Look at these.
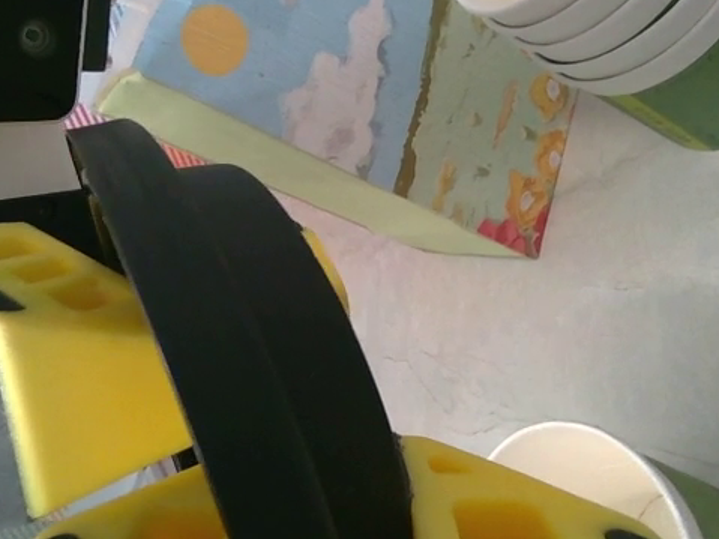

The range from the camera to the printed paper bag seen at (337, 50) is 28.9 centimetres.
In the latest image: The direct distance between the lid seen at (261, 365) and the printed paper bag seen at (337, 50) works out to 26.0 centimetres.
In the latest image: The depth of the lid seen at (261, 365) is 5.7 centimetres.
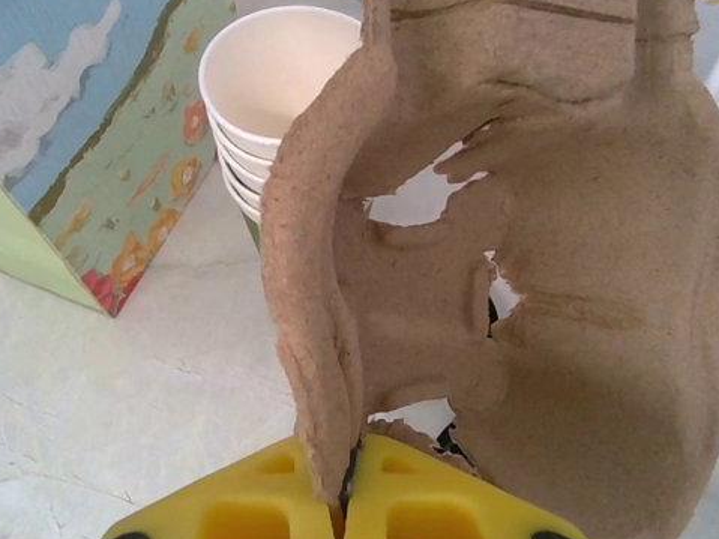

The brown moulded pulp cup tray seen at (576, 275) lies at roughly 12.1 centimetres from the camera.
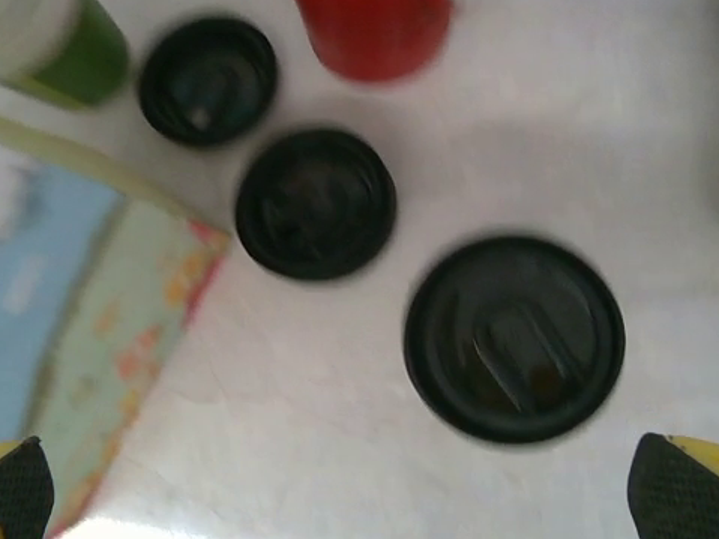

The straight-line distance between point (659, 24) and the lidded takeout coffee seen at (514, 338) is 24.5 centimetres.
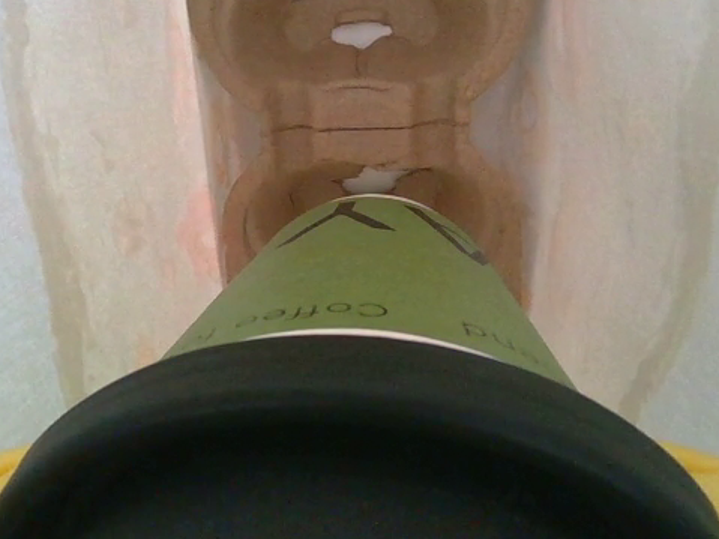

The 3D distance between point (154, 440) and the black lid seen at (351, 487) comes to 2.0 centimetres.
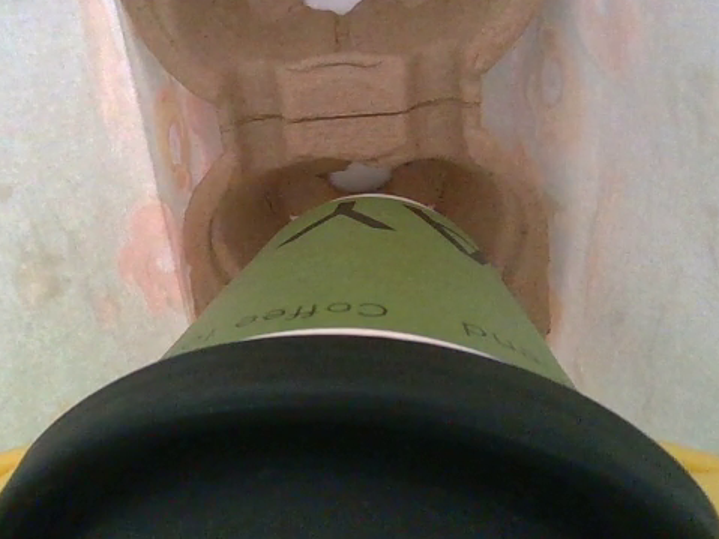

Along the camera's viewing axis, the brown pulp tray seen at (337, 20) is 16.4 centimetres out.
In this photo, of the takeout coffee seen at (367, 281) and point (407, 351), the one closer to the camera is point (407, 351).
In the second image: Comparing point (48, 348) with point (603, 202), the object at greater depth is point (48, 348).
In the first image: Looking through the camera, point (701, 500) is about 21.8 centimetres away.
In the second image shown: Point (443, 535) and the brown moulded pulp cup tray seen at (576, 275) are 6.6 centimetres apart.
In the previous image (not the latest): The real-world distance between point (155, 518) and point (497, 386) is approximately 3.6 centimetres.
